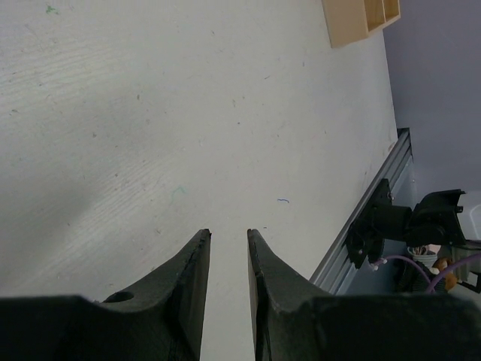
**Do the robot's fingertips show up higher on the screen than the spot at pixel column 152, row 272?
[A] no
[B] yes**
[B] yes

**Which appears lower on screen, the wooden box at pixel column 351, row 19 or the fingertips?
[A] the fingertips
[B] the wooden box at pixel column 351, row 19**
[A] the fingertips

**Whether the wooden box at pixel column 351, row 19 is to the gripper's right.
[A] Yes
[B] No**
[A] Yes

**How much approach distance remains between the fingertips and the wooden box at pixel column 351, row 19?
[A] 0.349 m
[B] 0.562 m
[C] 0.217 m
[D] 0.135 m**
[A] 0.349 m

